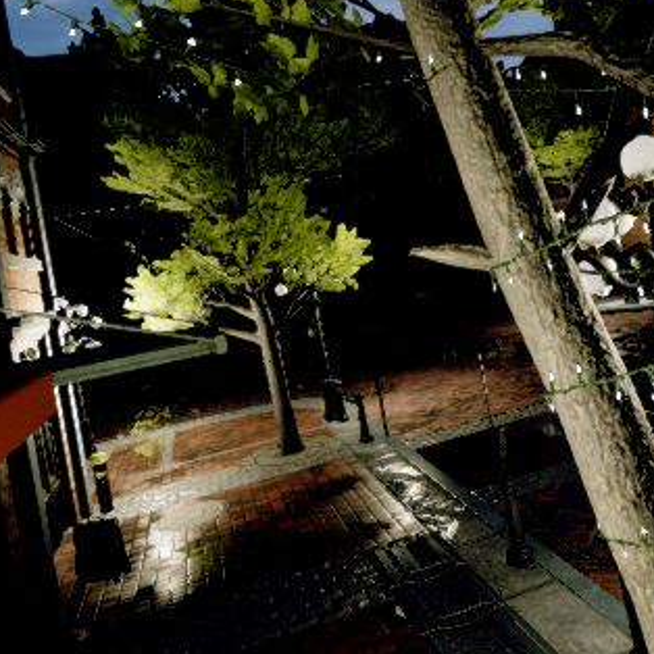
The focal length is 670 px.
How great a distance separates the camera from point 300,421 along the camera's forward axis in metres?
15.4

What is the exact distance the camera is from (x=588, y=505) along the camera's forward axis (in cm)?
824

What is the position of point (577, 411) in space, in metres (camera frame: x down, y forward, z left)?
(0.33, 2.68, -1.03)

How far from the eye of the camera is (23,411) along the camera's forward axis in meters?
3.57

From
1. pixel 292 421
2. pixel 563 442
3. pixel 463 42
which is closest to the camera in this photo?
pixel 463 42

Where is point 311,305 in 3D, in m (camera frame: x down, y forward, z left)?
(-0.55, 14.52, 0.28)

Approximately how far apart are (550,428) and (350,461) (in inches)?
136

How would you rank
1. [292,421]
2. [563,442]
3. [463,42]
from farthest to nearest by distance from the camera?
[292,421] > [563,442] > [463,42]

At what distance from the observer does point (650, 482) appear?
8.52 ft

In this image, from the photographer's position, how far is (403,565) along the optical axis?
6334mm

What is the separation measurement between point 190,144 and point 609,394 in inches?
356

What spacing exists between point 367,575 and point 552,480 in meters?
3.20

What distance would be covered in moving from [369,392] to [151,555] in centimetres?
886

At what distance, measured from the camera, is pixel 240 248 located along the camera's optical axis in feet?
38.0

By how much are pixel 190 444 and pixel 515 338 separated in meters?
11.0

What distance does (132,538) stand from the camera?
34.1 feet

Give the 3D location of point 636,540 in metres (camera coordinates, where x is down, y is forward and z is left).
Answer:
(0.81, 2.60, -1.20)

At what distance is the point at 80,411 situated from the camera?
16.1m

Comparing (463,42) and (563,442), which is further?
(563,442)

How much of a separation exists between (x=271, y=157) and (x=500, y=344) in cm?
1064

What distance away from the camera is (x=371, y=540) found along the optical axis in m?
8.40
